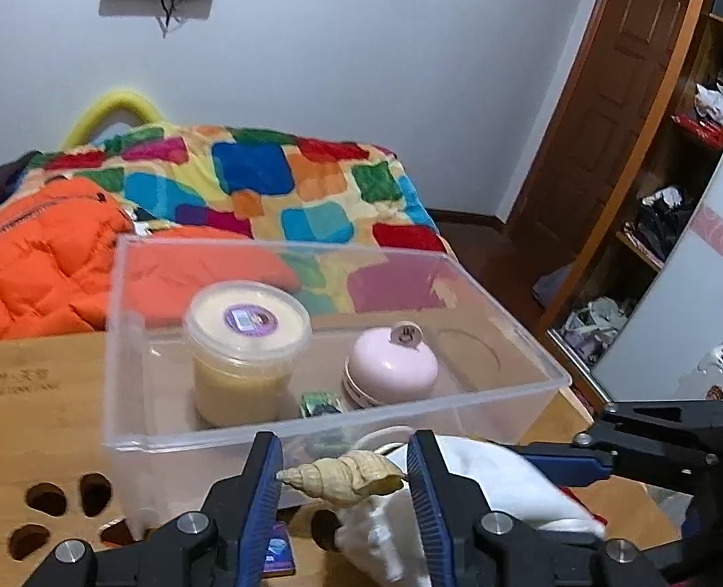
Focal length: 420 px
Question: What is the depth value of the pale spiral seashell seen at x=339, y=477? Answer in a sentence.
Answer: It's roughly 4.2 in from the lens.

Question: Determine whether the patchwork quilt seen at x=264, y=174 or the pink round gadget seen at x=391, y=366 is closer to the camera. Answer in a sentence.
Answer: The pink round gadget is closer to the camera.

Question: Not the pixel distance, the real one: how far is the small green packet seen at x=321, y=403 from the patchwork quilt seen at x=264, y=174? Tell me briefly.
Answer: roughly 25.4 in

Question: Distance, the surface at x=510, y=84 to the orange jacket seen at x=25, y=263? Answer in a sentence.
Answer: It's about 91.6 in.

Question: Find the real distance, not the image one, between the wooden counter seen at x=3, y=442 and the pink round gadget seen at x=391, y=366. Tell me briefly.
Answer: Looks like 9.6 in.

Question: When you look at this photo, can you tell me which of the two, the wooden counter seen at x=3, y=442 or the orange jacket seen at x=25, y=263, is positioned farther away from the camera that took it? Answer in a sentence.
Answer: The orange jacket is more distant.

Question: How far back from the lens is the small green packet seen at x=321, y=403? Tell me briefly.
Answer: Somewhere near 9.7 in.

